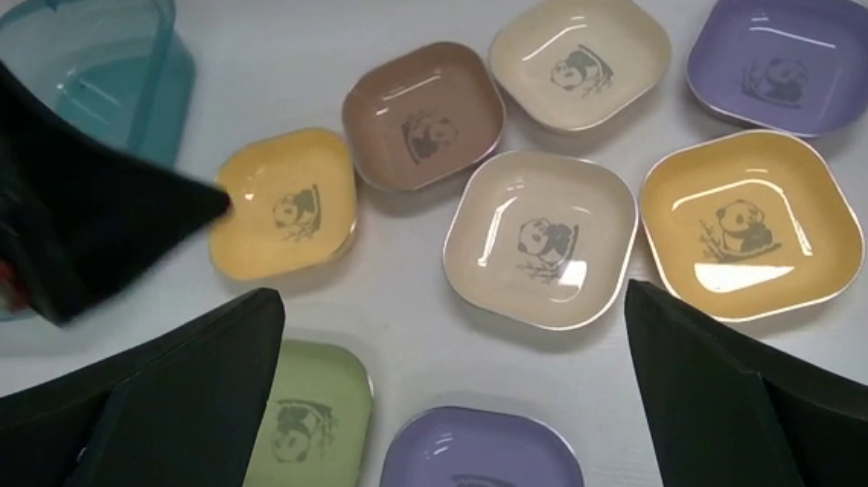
Operator: If the image centre were the origin and the x-axis pointed right, would the yellow plate near 749,221's x value be positive or negative?
Robot: Positive.
Operator: If the camera rolled a half turn around its lens axis, which side of the image would the yellow plate near 749,221 be on, left or right?
Robot: Left.
